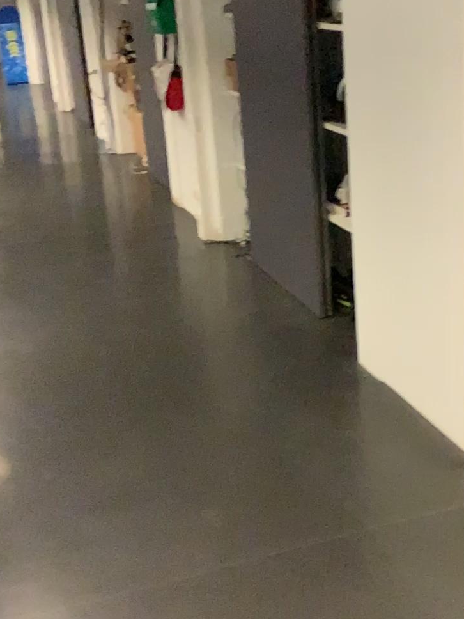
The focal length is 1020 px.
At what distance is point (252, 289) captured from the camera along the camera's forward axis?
4.86 metres

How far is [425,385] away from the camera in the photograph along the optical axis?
3416 mm

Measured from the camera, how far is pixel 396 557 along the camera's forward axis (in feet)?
8.74

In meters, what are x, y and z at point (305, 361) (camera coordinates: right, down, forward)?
(0.29, 0.20, 4.00)

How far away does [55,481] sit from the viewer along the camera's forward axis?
3.23 meters

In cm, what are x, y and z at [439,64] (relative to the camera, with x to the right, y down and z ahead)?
(63, -74, 302)

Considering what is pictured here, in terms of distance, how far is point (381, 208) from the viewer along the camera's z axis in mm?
3430

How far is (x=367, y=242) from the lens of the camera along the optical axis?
3553 millimetres

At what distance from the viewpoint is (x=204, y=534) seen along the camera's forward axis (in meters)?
2.87

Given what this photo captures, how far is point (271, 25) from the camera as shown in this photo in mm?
4458

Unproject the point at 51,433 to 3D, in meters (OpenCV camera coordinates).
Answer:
(-0.62, 0.42, 3.56)

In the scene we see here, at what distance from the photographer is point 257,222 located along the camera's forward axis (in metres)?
4.98
